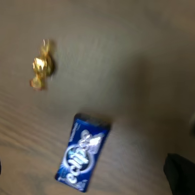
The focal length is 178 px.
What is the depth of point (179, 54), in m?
0.169
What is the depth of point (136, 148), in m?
0.189
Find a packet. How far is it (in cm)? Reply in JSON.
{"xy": [82, 154], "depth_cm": 18.3}
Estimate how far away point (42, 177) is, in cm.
21.8
